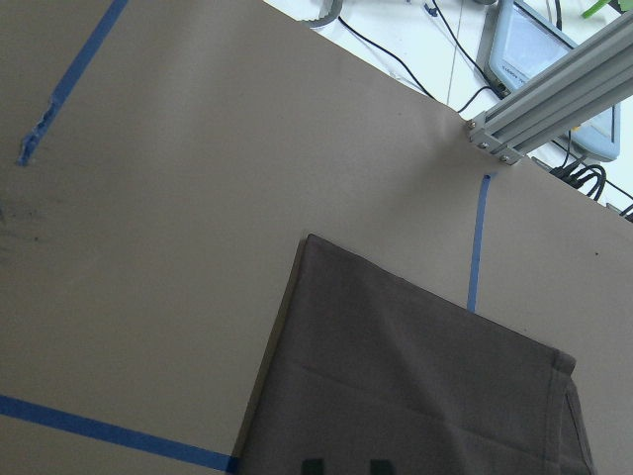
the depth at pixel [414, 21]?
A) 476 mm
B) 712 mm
B) 712 mm
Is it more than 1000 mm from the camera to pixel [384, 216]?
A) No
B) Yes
A) No
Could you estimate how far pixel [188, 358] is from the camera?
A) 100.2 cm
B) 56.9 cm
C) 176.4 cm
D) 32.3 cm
D) 32.3 cm
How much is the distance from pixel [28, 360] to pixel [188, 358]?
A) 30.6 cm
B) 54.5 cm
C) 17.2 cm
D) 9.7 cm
D) 9.7 cm
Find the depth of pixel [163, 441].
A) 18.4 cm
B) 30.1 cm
B) 30.1 cm
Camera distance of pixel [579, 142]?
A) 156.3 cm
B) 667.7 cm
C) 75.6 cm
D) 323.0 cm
C) 75.6 cm
